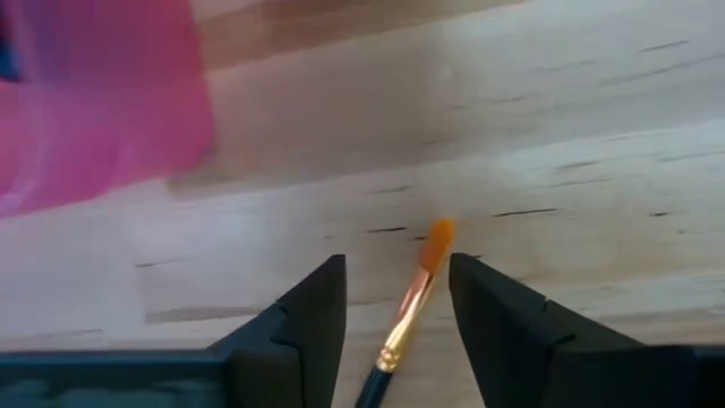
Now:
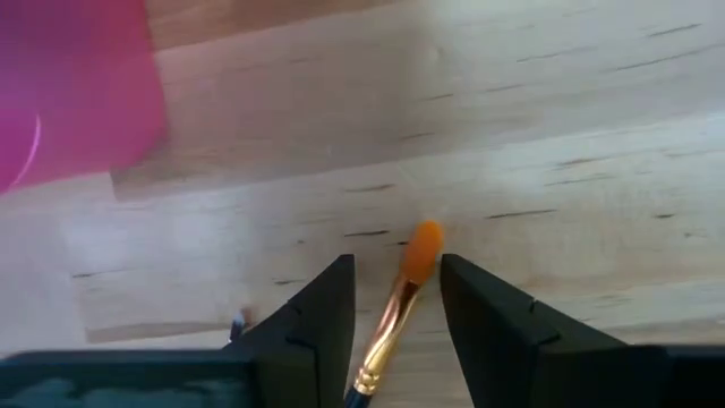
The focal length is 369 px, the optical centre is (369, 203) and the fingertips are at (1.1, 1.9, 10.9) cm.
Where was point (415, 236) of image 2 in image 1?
[431, 232]
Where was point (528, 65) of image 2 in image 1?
[533, 78]
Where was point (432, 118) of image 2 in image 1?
[446, 127]
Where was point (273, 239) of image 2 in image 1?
[303, 235]
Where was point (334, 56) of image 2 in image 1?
[357, 74]
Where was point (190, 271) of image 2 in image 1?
[233, 263]
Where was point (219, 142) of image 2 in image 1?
[258, 150]
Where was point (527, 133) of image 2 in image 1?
[533, 139]
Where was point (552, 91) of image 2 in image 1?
[556, 101]
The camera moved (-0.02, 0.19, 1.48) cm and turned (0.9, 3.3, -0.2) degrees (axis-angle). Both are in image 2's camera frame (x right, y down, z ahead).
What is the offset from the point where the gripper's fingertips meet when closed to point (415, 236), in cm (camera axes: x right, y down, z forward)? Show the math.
Match in image 1: (431, 232)
Lens distortion: small
Corrected for the turn = (431, 232) rotated by (-0.9, -3.3, 0.2) degrees = (409, 238)
Disparity in x = 409 - 415 = -6 px, too small to triangulate
Estimated depth ≈ 11.0 cm
Right of the camera = (x - centre x) × depth / focal length = (415 - 369) × 11.0 / 369 = 1.4 cm
Down from the camera = (y - centre y) × depth / focal length = (236 - 203) × 11.0 / 369 = 1.0 cm
Offset = (right, down, depth) - fingertips = (1.4, 1.0, 11.0) - (1.1, 1.9, 10.9) = (0.3, -0.9, 0.1) cm
Between the fingers? yes
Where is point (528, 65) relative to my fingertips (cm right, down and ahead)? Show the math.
Match in image 1: (533, 78)
Lens distortion: small
Corrected for the turn = (533, 78) rotated by (-0.9, -3.3, 0.2) degrees = (508, 88)
Disparity in y = 88 - 65 = 23 px
Pixels from centre = 88 - 203 = -115 px
Depth = (focal length × move down - pixels from centre × move ahead) / disparity = (369 × 0.19 - (-115) × 1.48) / 23 = (70.11 - (-170.2)) / 23 = 240.31 / 23 = 10.4 cm
Right of the camera = (x - centre x) × depth / focal length = (528 - 369) × 10.4 / 369 = 4.5 cm
Down from the camera = (y - centre y) × depth / focal length = (65 - 203) × 10.4 / 369 = -3.9 cm
Offset = (right, down, depth) - fingertips = (4.5, -3.9, 10.4) - (1.1, 1.9, 10.9) = (3.4, -5.8, -0.5) cm
Between the fingers? no
